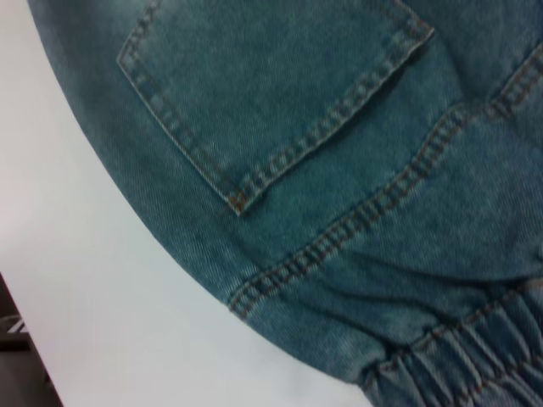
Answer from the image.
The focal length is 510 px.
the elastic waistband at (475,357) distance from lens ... 20 centimeters
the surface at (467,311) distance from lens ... 20 centimeters
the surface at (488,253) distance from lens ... 20 centimeters
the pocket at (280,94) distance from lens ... 24 centimeters
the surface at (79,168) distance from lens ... 27 centimeters
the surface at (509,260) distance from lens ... 20 centimeters
